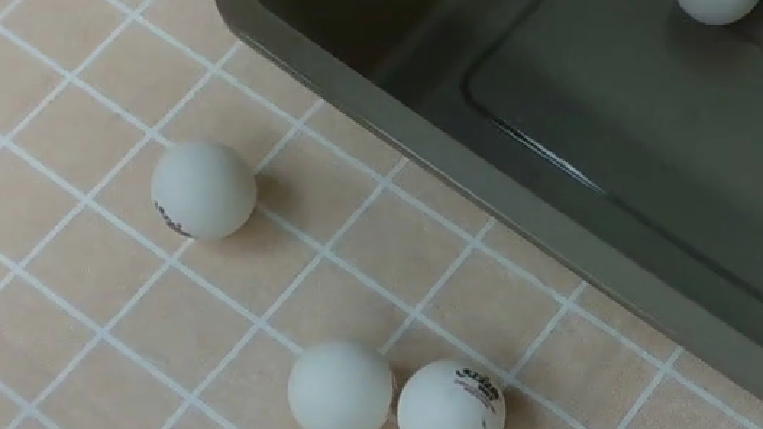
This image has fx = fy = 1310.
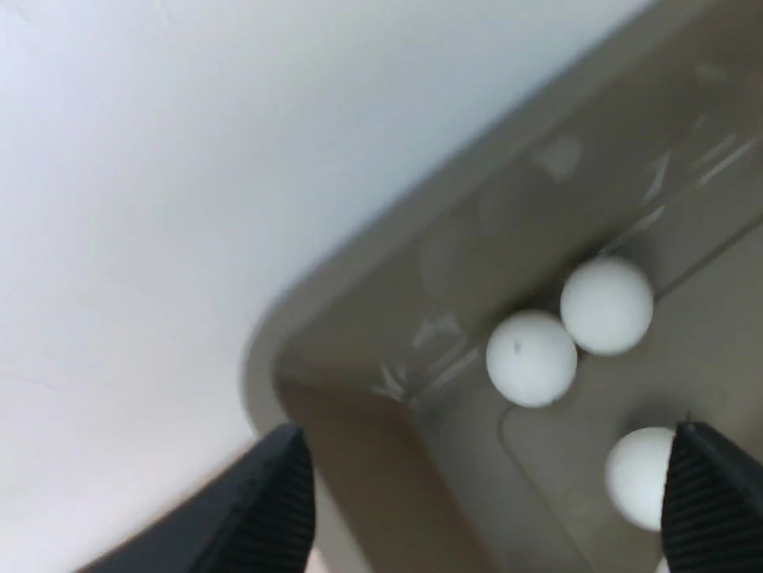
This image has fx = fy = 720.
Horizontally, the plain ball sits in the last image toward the right.
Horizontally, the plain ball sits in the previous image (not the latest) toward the left.
